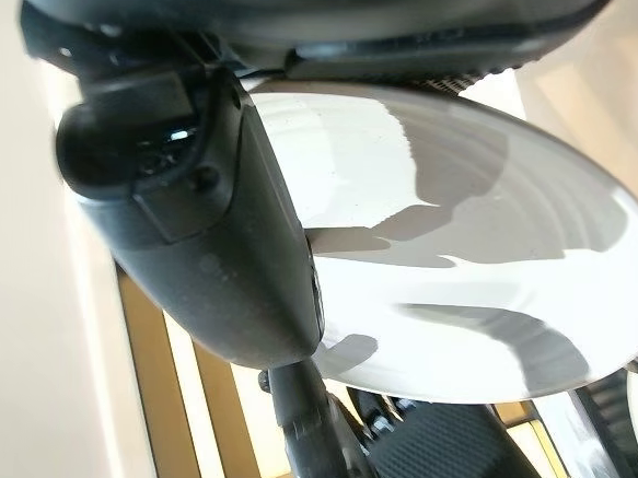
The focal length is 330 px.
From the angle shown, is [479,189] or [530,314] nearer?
[479,189]

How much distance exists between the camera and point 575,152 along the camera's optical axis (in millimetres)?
82

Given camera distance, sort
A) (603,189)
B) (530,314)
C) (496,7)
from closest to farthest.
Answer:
1. (496,7)
2. (603,189)
3. (530,314)

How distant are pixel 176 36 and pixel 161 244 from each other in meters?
0.030

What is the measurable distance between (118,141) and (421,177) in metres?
0.082

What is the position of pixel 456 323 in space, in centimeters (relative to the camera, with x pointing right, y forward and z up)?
(7.4, 17.5, -4.5)

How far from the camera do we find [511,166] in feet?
0.287

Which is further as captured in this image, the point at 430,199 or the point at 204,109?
the point at 430,199

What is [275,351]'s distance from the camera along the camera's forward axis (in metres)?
0.074

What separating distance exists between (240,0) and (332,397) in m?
0.107

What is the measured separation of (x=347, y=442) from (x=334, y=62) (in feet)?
0.373

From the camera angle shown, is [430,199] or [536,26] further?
[430,199]

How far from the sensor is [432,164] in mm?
95

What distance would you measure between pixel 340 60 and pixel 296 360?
65 millimetres

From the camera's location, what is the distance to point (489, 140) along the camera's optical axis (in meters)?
0.080

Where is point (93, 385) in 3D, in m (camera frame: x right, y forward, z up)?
(-0.570, 0.851, -0.372)

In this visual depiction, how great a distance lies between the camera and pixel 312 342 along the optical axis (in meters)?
0.080

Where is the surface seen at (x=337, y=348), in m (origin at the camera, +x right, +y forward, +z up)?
(0.013, 0.225, -0.075)

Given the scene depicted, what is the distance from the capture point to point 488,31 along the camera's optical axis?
1.96 inches

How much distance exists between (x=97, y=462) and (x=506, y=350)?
103.4 centimetres

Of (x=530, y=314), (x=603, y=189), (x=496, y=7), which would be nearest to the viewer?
(x=496, y=7)

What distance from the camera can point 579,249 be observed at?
0.107 m

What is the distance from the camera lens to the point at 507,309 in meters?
0.151
